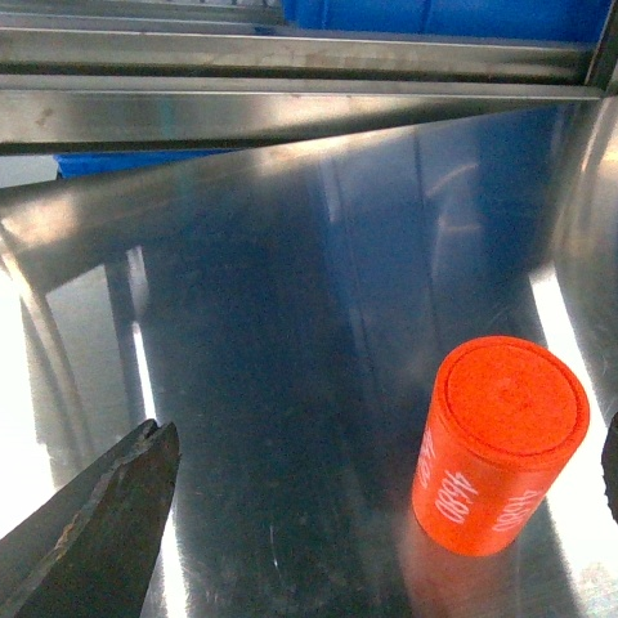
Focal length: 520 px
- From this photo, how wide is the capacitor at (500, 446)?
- 4.2 cm
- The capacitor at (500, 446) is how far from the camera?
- 15.1 cm
